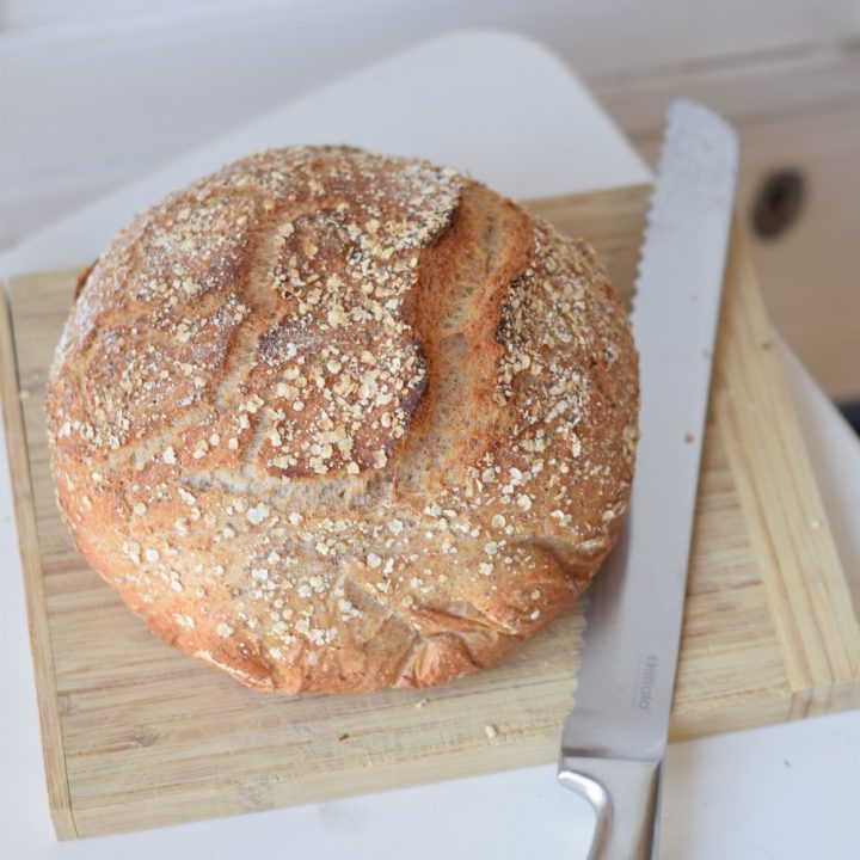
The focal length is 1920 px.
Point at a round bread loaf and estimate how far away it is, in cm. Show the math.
Position in the image: (344, 419)
Opposite edges: (48, 405), (636, 434)
Apparent size = sqrt((636 - 48)^2 + (434 - 405)^2) = 589 px
Actual size: about 17.8 cm
Distance from the camera = focal length * actual size / apparent size = 1920 * 17.8 / 589 = 58.0 cm
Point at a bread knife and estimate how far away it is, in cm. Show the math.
Position in the image: (661, 493)
Opposite edges: (607, 858), (702, 105)
Apparent size = sqrt((702 - 607)^2 + (858 - 105)^2) = 759 px
Actual size: about 25.5 cm
Distance from the camera = focal length * actual size / apparent size = 1920 * 25.5 / 759 = 64.5 cm
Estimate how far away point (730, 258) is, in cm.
72.5
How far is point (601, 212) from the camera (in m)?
0.744
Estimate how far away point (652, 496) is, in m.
0.651
